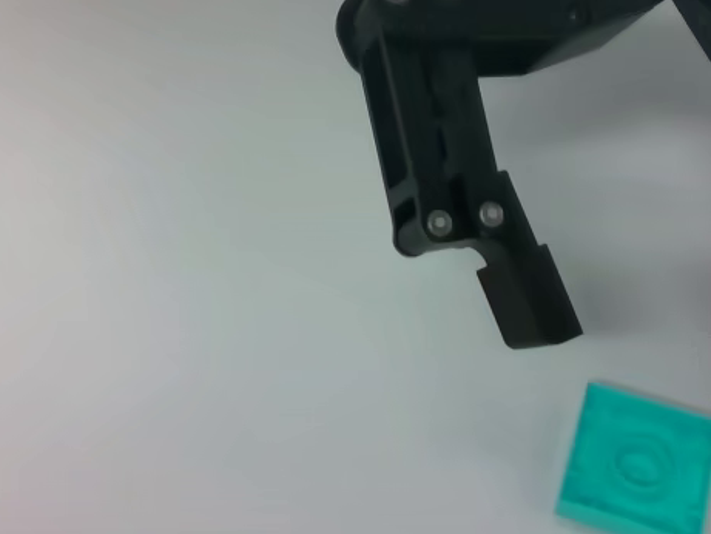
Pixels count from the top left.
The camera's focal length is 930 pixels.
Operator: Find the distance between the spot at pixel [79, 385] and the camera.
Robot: 0.243 metres.
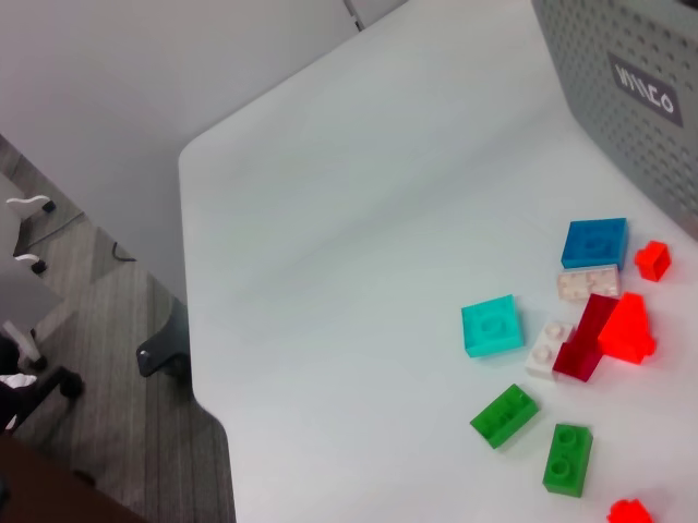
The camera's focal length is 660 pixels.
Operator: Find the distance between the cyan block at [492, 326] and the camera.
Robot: 0.380 metres.
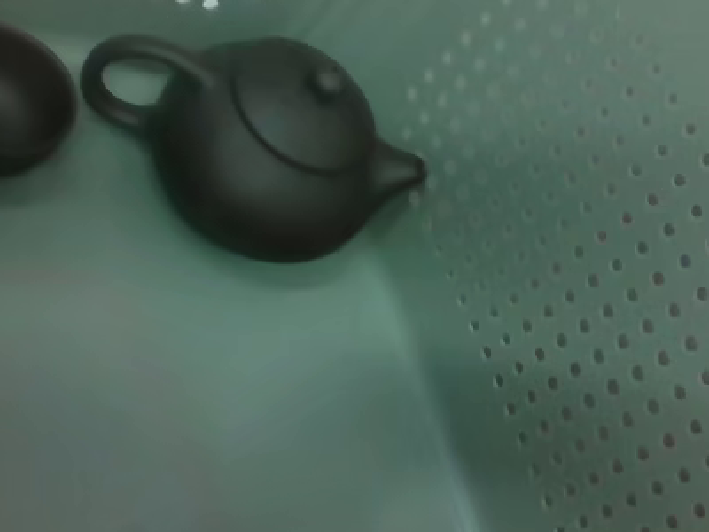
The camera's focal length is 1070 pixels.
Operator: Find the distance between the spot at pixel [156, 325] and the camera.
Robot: 0.338 metres.
